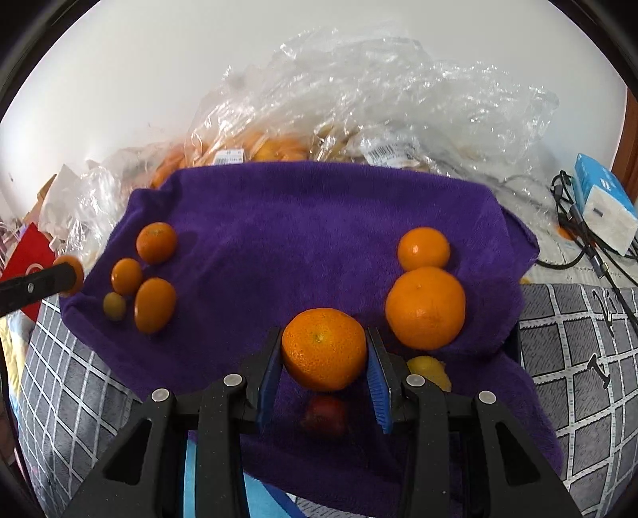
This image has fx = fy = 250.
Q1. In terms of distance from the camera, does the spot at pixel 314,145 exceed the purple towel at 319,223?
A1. Yes.

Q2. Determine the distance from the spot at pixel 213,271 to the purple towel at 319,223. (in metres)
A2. 0.091

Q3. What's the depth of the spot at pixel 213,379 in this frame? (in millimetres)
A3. 125

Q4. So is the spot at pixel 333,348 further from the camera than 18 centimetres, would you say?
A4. No.

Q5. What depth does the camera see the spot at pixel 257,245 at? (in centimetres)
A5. 18.6

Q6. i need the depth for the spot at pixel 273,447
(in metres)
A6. 0.091

